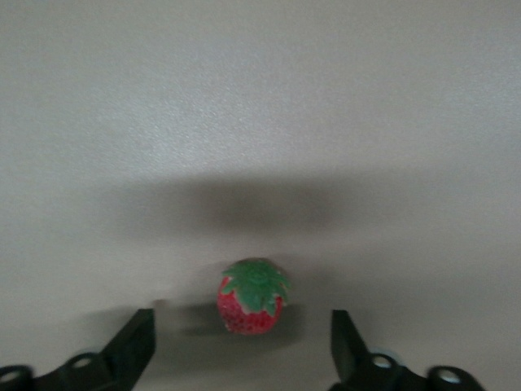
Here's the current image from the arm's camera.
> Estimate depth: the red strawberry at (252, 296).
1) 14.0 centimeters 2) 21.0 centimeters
1
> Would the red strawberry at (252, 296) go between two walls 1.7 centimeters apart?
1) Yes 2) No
2
